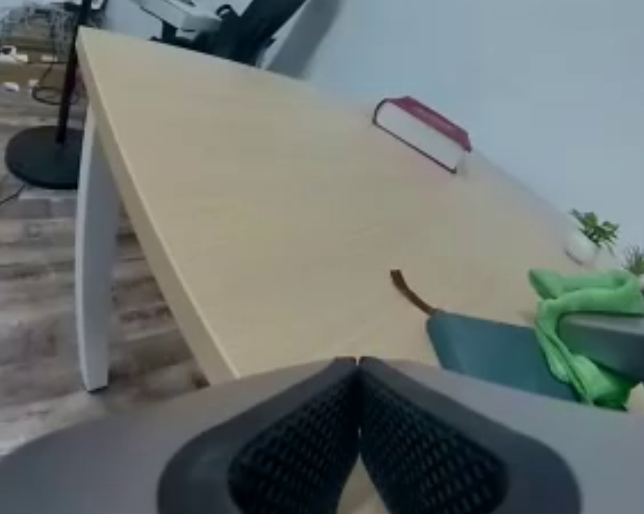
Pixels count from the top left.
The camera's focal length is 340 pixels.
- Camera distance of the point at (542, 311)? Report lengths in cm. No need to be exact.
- About 22 centimeters
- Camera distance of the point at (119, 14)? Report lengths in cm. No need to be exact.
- About 157 centimeters
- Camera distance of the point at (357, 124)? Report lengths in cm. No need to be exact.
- About 50 centimeters
